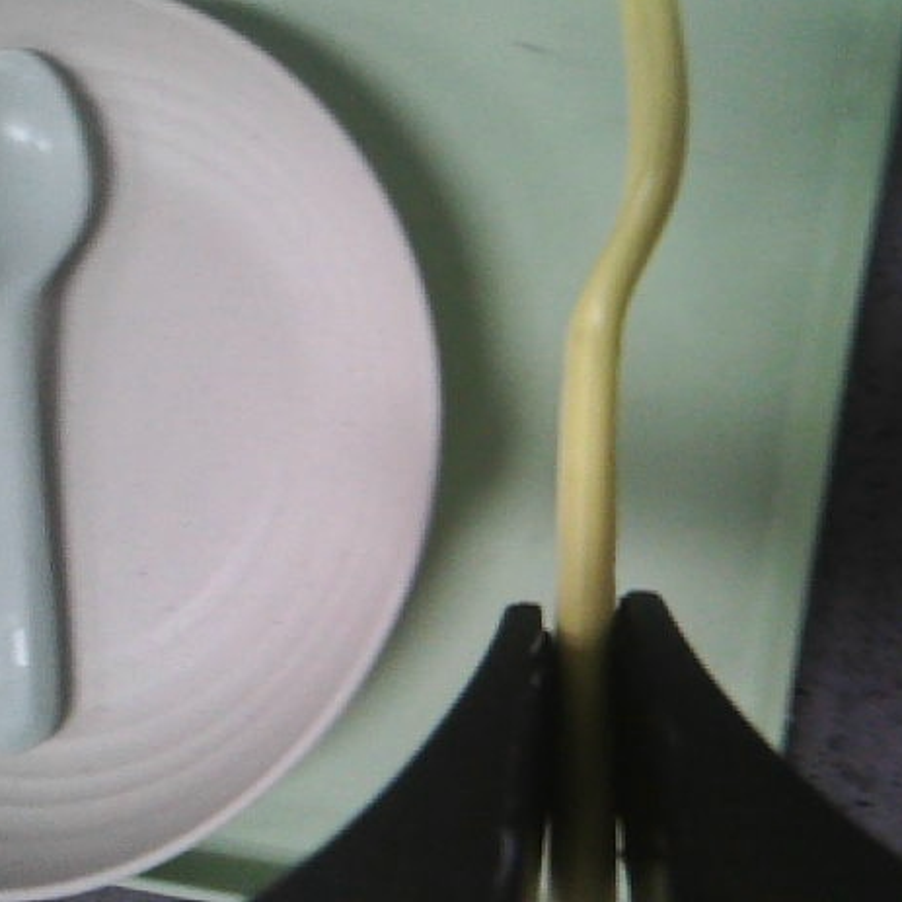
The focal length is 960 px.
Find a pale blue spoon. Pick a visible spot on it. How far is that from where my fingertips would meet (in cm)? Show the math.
Where the fingertips would meet: at (603, 674), depth ≈ 11.7 cm
Pale blue spoon: at (28, 176), depth ≈ 21.8 cm
Ahead = object depth - fingertip depth = 21.8 - 11.7 = 10.1 cm
Right of the fingertips ≈ -12.7 cm
Down from the fingertips ≈ -8.5 cm
Straight-line distance = sqrt(ahead^2 + right^2 + down^2) = sqrt(10.1^2 + (-12.7)^2 + (-8.5)^2) = 18.3 cm
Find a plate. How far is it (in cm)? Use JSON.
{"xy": [248, 357], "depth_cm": 22.2}
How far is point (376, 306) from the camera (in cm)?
20.9
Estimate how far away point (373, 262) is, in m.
0.205
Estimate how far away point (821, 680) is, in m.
0.218
